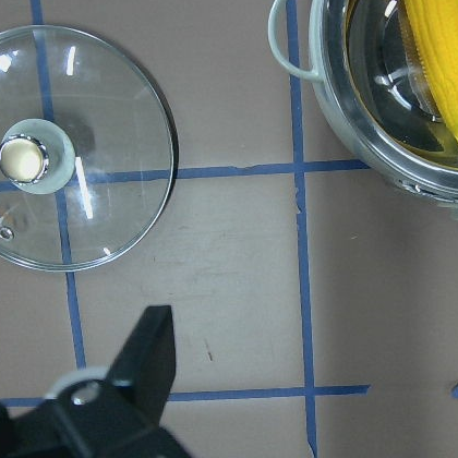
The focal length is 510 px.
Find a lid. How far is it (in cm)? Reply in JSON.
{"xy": [56, 136], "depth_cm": 45.7}
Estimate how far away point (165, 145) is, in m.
0.50
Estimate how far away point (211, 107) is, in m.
0.49
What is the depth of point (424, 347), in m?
0.53
